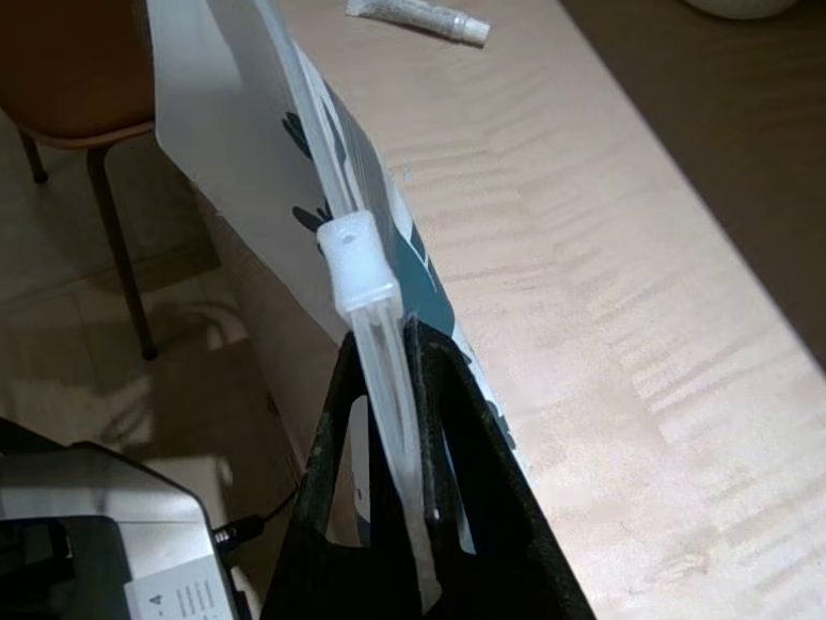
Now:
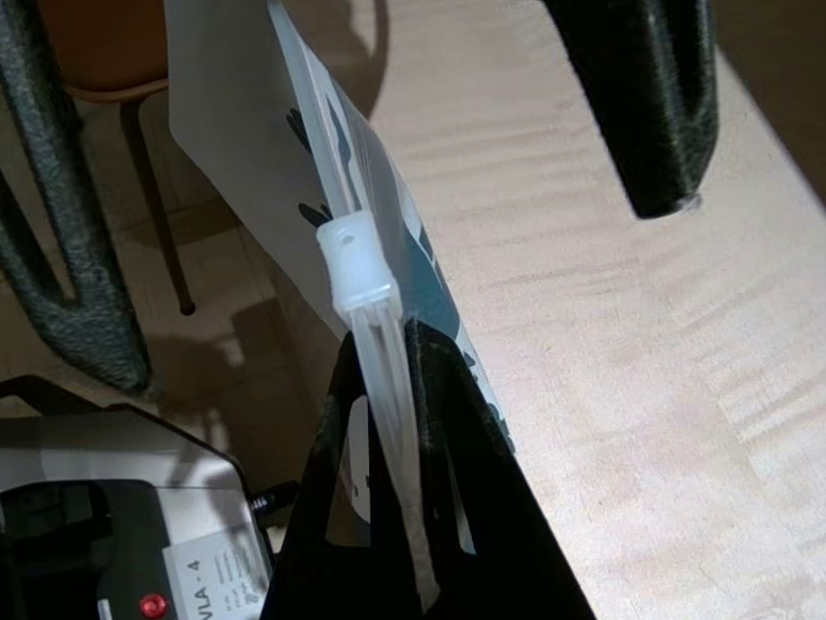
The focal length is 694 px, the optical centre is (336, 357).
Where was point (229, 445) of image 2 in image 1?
[192, 481]
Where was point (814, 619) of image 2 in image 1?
[720, 563]
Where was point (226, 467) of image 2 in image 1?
[189, 502]
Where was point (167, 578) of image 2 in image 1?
[128, 614]
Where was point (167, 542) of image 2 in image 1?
[128, 577]
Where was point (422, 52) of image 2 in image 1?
[366, 88]
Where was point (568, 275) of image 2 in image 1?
[497, 274]
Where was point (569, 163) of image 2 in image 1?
[496, 180]
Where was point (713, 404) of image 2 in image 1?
[626, 382]
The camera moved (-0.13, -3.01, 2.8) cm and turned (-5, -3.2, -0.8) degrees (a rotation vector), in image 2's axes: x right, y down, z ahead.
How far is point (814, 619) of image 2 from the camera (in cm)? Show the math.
Match in image 1: (720, 563)
Lens distortion: small
Corrected for the turn = (720, 563) rotated by (5, 3.2, 0.8) degrees = (760, 510)
Disparity in y = 510 − 619 = -109 px
Pixels from centre = 510 − 357 = 153 px
Depth = (focal length × move down − pixels from centre × move ahead) / disparity = (694 × (-3.01) − 153 × 2.8) / (-109) = (-2088.94 − 428.4) / (-109) = -2517.34 / (-109) = 23.1 cm
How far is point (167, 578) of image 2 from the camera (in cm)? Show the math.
Match in image 1: (128, 614)
Lens distortion: small
Corrected for the turn = (128, 614) rotated by (5, 3.2, 0.8) degrees = (172, 541)
Disparity in y = 541 − 578 = -37 px
Pixels from centre = 541 − 357 = 184 px
Depth = (focal length × move down − pixels from centre × move ahead) / disparity = (694 × (-3.01) − 184 × 2.8) / (-37) = (-2088.94 − 515.2) / (-37) = -2604.14 / (-37) = 70.4 cm
